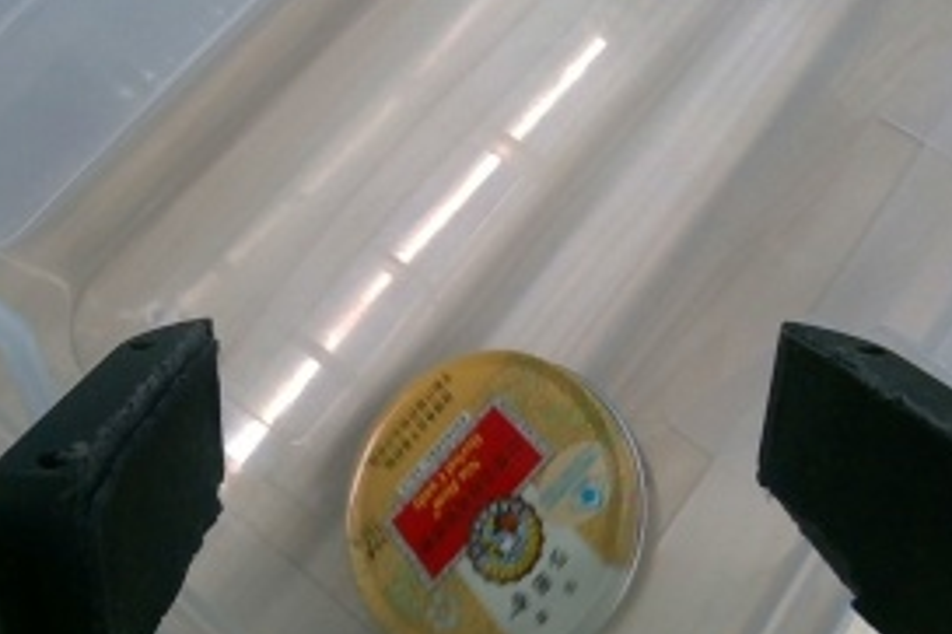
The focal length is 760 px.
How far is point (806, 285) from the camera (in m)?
0.220
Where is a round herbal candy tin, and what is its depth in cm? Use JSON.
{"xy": [495, 499], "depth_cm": 17.9}
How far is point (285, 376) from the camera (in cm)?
21.7
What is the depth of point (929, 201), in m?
0.227
